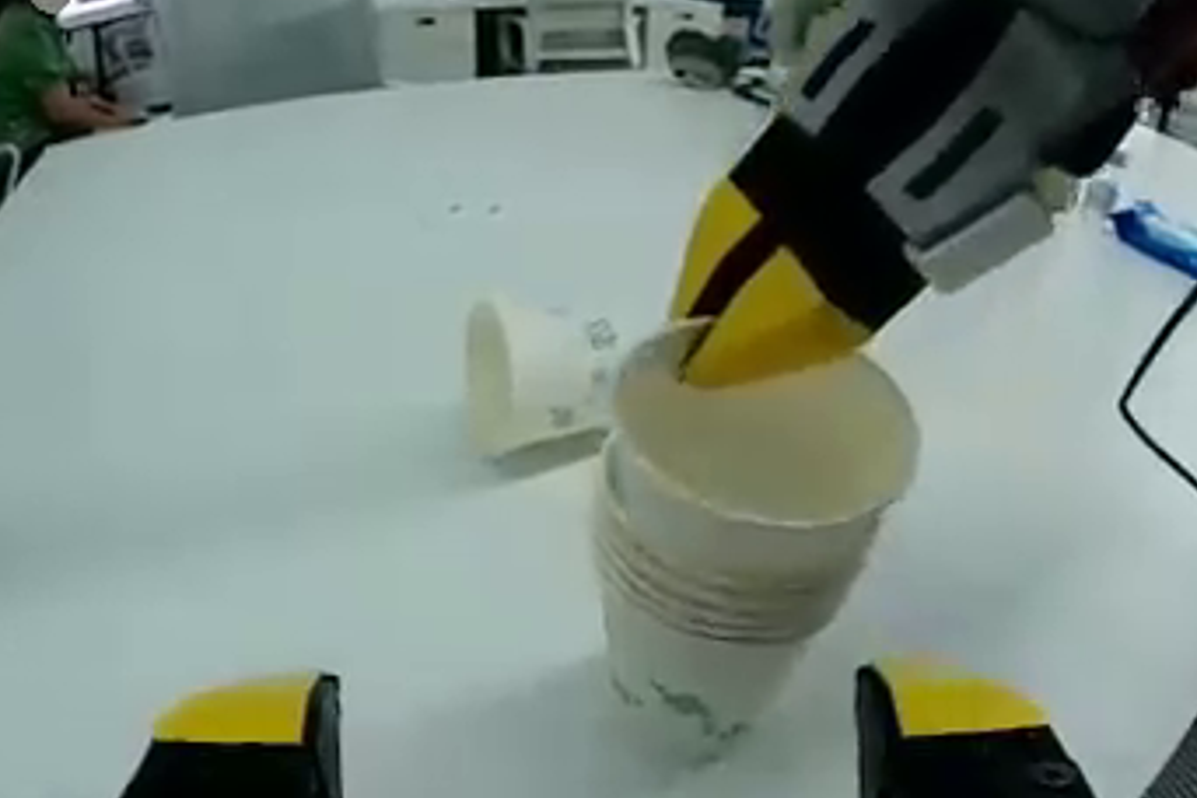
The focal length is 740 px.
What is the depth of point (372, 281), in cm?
50.6
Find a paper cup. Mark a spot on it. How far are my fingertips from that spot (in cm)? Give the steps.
Where the fingertips would meet: pixel (578, 625), depth ≈ 12.4 cm
Paper cup: pixel (540, 369), depth ≈ 31.5 cm
Ahead = object depth - fingertip depth = 31.5 - 12.4 = 19.1 cm
Right of the fingertips ≈ -2.0 cm
Down from the fingertips ≈ -3.8 cm
Straight-line distance = sqrt(ahead^2 + right^2 + down^2) = sqrt(19.1^2 + (-2.0)^2 + (-3.8)^2) = 19.6 cm
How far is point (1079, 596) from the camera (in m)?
0.27
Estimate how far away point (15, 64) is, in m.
1.50
